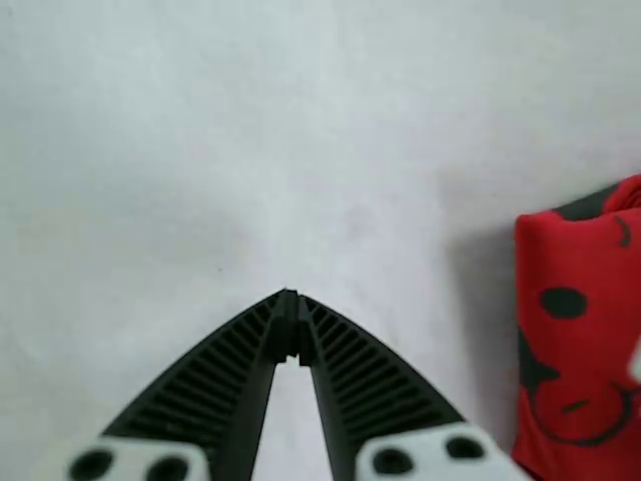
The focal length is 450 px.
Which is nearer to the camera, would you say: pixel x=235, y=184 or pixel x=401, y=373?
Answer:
Pixel x=401, y=373
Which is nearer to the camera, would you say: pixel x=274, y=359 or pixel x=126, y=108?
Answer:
Pixel x=274, y=359
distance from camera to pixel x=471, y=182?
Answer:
14.4cm
